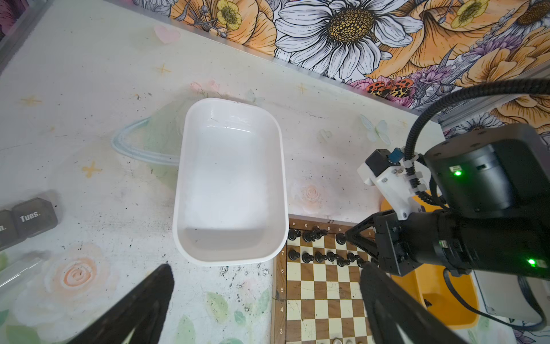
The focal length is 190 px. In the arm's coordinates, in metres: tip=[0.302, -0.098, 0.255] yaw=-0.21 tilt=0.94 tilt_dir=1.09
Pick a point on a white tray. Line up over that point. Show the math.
White tray: at (178, 208)
Going straight down, the gripper lands at: (218, 267)
Error right in the picture ≈ -0.059 m
Error up in the picture ≈ 0.065 m
Picture right, in the arm's axes = (cos(yaw), sin(yaw)) = (cos(-0.21), sin(-0.21)) = (0.978, -0.208)
Picture up, in the arm's axes = (-sin(yaw), cos(yaw)) = (0.208, 0.978)
Move = error right * picture right + error up * picture up = -0.059 * (0.978, -0.208) + 0.065 * (0.208, 0.978) = (-0.044, 0.076) m
New position = tip + move = (0.302, -0.098) + (-0.044, 0.076) = (0.258, -0.022) m
Length of the move = sqrt((-0.044)^2 + 0.076^2) = 0.088 m
Lined up before moving (within 0.02 m)? 0.088 >= 0.02, so no
